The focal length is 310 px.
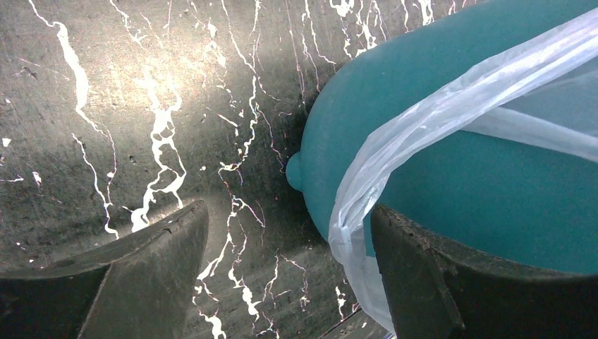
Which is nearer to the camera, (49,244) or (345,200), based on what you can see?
(345,200)

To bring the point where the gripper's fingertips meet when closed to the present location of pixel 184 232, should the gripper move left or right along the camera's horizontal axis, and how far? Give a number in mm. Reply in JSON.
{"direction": "left", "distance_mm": 39}

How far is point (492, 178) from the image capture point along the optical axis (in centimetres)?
11.7

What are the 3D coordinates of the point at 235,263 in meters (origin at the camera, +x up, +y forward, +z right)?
(-0.076, 0.255, -0.048)

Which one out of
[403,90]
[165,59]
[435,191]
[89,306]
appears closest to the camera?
[89,306]

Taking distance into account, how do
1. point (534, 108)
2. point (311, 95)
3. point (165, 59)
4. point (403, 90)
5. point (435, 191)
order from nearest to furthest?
1. point (534, 108)
2. point (435, 191)
3. point (403, 90)
4. point (165, 59)
5. point (311, 95)

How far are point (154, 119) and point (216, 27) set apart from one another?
82 millimetres

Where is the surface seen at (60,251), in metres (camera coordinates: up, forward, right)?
(-0.049, 0.187, -0.144)

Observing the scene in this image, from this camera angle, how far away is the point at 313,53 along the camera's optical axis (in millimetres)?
273

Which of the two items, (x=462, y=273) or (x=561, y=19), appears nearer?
(x=462, y=273)

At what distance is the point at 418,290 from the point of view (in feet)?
0.307

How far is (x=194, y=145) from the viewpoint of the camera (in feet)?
0.738

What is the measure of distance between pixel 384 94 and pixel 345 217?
0.074 metres

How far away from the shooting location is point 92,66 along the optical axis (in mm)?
185

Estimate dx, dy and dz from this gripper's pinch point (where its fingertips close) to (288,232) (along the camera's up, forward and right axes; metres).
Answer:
(-0.037, 0.131, -0.002)

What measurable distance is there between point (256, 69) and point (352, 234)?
0.166 meters

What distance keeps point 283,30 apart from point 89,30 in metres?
0.139

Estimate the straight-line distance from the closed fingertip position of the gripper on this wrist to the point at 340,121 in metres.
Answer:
0.071

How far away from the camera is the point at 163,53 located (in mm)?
206

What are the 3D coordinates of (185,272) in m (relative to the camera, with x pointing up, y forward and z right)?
(-0.038, 0.117, -0.042)

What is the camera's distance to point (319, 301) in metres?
0.312

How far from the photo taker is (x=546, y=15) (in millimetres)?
115

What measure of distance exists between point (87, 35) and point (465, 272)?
0.738 feet

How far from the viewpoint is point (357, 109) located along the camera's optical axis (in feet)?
0.588

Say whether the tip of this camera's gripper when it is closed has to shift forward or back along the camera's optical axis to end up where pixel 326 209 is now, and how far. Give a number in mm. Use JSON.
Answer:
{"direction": "forward", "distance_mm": 59}

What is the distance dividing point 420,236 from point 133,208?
18.6cm

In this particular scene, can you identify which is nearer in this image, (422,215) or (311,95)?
(422,215)
